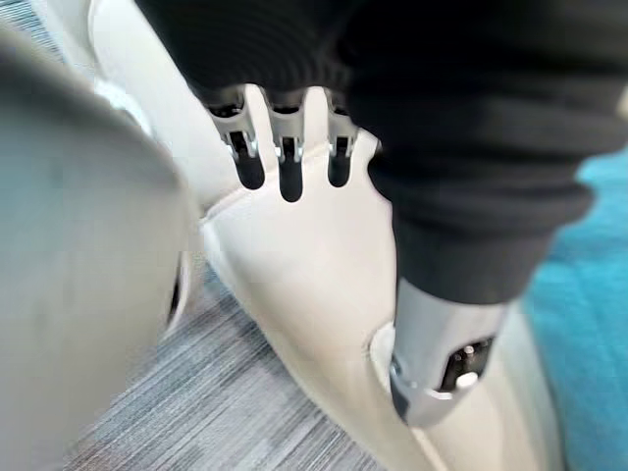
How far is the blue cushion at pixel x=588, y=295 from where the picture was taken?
About 8.7 inches
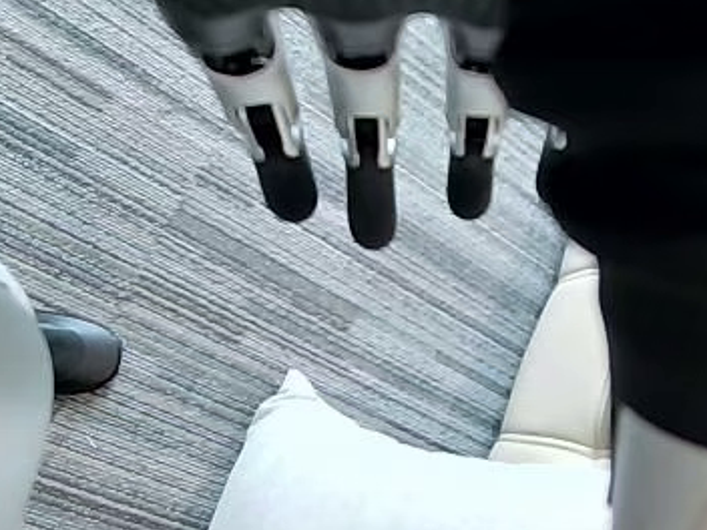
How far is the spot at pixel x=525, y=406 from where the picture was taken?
About 26.7 inches
